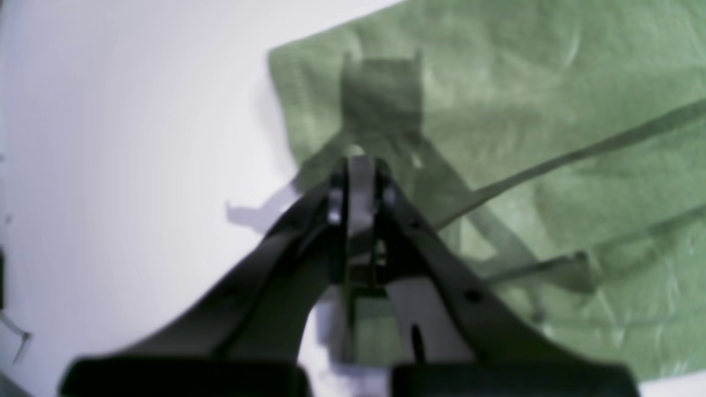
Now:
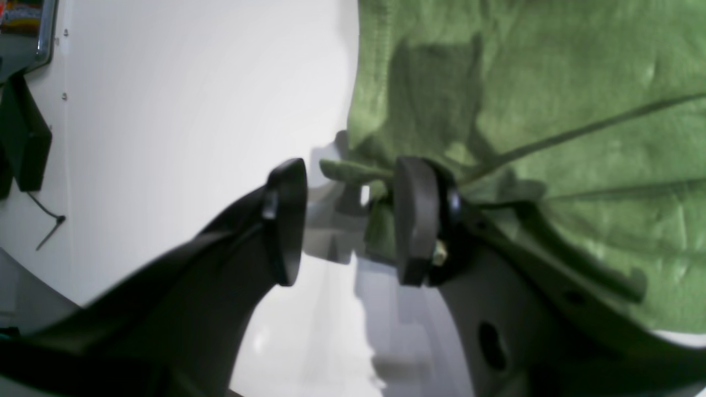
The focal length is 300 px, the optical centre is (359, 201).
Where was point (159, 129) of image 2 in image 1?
[114, 234]
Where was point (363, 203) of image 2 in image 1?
hidden
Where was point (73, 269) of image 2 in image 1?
[44, 384]
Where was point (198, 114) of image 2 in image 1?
[151, 216]
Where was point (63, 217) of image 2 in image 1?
[27, 334]
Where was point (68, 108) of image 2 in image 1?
[18, 222]
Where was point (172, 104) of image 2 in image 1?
[125, 209]
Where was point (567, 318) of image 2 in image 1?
on the gripper
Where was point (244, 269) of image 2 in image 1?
on the gripper
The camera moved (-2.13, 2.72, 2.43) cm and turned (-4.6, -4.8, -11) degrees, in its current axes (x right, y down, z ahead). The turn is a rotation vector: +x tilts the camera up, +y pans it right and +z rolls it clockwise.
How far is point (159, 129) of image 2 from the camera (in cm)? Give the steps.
Match in image 1: (114, 234)
Lens distortion: small
Without the rotation = (114, 234) rotated by (4.6, 4.8, 11) degrees = (154, 167)
Shift in y = 167 - 129 = 38 px
Pixels from centre = 167 - 201 = -34 px
Depth = (focal length * move down - pixels from centre * move ahead) / shift = (300 * 2.72 - (-34) * 2.43) / 38 = (816 - (-82.62)) / 38 = 898.62 / 38 = 23.6 cm
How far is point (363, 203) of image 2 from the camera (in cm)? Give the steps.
Match in image 1: hidden, so can't triangulate
Depth: about 17.0 cm
